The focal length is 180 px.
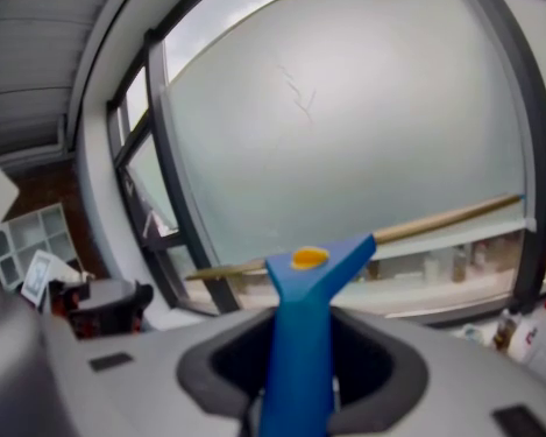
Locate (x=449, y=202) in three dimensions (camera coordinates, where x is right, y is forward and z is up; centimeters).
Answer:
(61.7, 43.1, 6.3)

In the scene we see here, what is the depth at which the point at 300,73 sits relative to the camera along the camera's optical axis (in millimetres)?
569

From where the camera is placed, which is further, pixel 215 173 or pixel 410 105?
pixel 215 173

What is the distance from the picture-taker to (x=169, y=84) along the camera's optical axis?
0.94 meters

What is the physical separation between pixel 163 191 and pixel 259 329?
1625 millimetres

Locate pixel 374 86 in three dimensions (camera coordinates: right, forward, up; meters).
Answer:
(0.333, 0.461, 0.465)

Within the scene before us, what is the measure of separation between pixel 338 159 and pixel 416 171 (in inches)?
11.23

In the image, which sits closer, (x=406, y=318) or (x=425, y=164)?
(x=425, y=164)

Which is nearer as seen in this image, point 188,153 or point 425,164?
point 425,164

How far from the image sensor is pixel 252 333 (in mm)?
76

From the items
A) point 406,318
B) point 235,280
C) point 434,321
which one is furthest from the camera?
point 235,280

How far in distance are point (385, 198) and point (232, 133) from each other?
2.395 feet

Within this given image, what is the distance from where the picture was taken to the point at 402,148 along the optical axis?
47.7 cm

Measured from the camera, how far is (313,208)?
0.70 m

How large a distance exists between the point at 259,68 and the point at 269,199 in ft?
1.95

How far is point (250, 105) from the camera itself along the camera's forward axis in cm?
70.7

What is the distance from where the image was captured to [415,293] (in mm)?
761

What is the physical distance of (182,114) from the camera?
935 millimetres

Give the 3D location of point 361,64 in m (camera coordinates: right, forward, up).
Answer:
(0.291, 0.455, 0.555)

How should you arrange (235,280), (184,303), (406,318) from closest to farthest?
(406,318) → (235,280) → (184,303)

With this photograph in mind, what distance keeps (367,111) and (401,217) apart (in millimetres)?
404

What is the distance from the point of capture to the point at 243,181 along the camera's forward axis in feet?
2.73

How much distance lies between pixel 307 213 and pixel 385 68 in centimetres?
63.3
